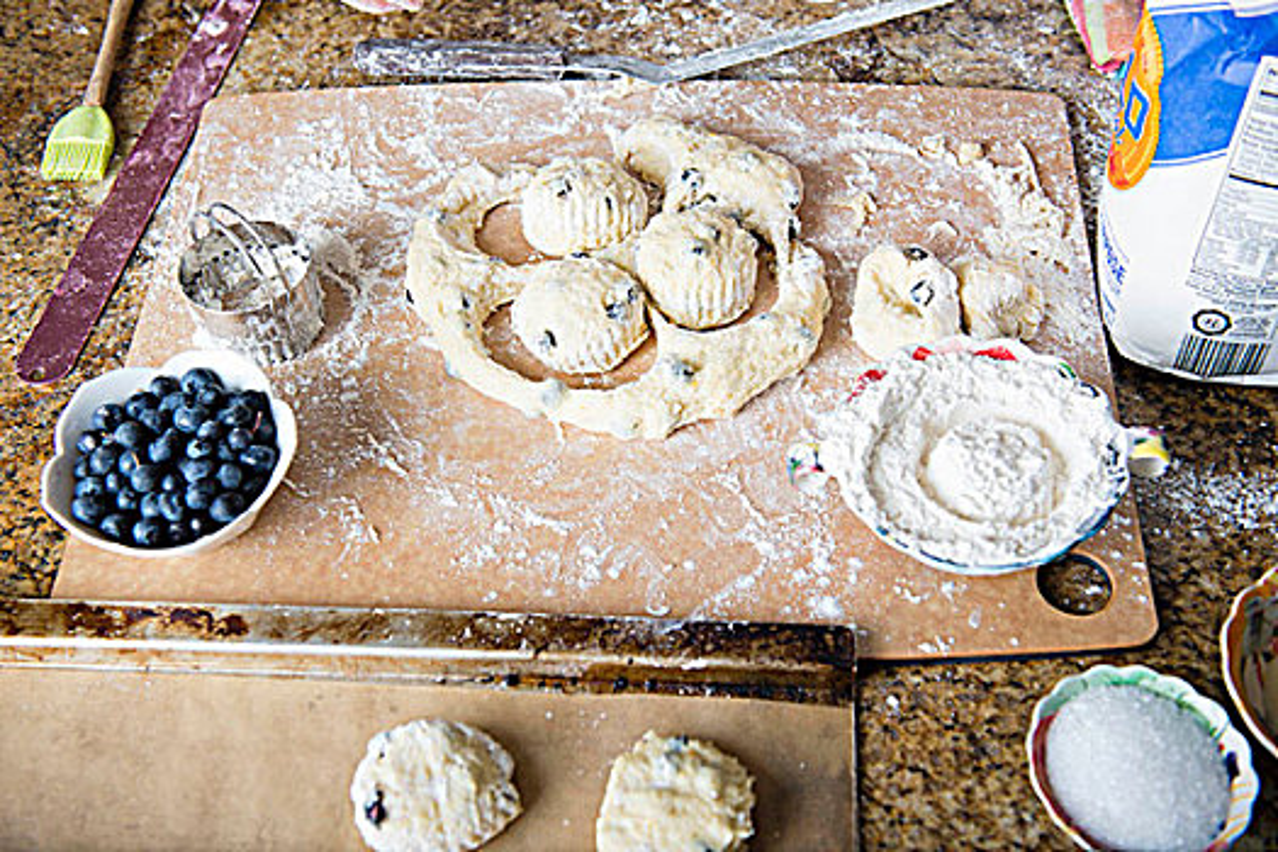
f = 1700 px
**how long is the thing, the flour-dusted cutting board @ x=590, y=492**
435 millimetres

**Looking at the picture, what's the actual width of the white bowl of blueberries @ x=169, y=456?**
111 millimetres

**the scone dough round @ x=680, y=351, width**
187 millimetres

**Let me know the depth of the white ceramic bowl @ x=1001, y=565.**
667 millimetres

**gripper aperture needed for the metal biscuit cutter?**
61 millimetres

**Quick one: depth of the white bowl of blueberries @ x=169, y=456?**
711 millimetres

